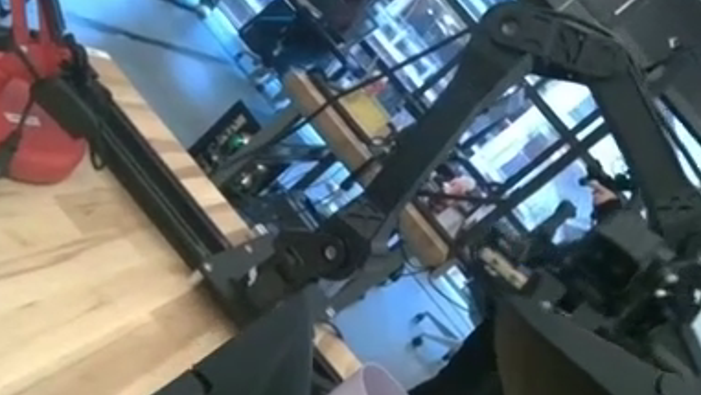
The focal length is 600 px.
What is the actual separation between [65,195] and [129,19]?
3.52m

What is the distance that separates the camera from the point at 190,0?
4.55 metres

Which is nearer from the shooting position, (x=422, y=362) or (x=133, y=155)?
(x=133, y=155)

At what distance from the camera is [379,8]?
4.24m

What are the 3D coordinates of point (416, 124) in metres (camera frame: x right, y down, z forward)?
(0.064, -0.071, 0.580)

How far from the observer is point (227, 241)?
68.7 centimetres

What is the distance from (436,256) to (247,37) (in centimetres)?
299.8

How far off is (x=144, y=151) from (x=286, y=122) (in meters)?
1.32

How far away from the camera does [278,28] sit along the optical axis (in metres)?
4.43

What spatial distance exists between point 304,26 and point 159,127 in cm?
371.7

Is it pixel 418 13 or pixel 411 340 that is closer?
pixel 411 340

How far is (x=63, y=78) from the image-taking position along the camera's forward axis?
51.4 centimetres

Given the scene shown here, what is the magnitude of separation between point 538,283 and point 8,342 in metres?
0.37

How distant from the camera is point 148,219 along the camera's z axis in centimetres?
62.6

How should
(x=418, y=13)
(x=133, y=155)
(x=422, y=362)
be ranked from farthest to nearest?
(x=418, y=13) > (x=422, y=362) > (x=133, y=155)

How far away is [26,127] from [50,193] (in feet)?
0.20

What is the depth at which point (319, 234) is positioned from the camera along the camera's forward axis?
0.60 metres

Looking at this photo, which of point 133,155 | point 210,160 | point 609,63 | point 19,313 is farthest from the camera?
point 210,160

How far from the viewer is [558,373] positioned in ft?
0.27

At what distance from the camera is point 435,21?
4222mm

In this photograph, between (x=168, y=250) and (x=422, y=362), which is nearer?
(x=168, y=250)

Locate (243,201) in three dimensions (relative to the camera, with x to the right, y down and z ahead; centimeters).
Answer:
(-46.9, 1.7, 264.1)

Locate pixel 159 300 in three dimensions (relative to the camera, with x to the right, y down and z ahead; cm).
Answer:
(-17.4, 9.4, 54.4)
